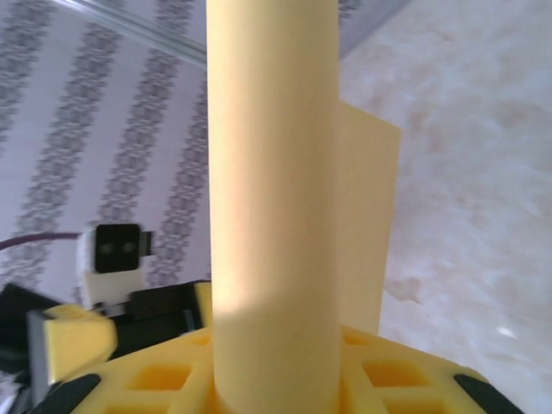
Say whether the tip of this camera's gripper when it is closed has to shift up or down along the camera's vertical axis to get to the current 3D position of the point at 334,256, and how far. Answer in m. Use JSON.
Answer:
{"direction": "up", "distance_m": 0.027}

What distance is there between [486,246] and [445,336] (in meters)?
0.089

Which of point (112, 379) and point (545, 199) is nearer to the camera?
point (112, 379)

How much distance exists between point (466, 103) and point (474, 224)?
0.452 feet

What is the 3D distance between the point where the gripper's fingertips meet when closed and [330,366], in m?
0.033

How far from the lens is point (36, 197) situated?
0.708m

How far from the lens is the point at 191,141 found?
81.4cm

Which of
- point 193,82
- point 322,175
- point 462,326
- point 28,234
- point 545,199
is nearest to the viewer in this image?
point 322,175

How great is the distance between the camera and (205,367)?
66mm

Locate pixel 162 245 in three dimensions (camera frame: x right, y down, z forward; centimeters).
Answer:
(-26.4, 8.0, 78.5)

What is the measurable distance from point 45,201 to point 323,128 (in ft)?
2.698

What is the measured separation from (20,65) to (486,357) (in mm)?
934

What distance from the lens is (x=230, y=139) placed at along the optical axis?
0.061 metres

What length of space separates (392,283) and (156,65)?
729mm

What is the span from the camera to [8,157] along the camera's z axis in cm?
69.1

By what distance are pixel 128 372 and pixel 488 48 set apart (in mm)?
432

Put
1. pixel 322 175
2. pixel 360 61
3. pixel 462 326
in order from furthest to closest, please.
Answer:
pixel 360 61 → pixel 462 326 → pixel 322 175

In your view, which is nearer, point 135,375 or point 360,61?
point 135,375

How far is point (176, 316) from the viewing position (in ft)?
0.932

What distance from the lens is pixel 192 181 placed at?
808 millimetres

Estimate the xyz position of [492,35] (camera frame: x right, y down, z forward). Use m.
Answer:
(0.227, -0.184, 0.353)

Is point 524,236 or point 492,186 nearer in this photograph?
point 524,236

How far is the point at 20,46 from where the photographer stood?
709 mm

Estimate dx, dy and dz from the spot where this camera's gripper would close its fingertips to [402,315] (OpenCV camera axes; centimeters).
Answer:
(13.3, 7.5, 26.4)

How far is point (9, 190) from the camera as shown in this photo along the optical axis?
0.689m

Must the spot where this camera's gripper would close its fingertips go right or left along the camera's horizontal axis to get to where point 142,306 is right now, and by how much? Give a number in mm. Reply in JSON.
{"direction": "left", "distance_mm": 107}

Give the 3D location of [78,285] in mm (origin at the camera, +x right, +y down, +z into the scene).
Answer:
(-429, 163, 727)
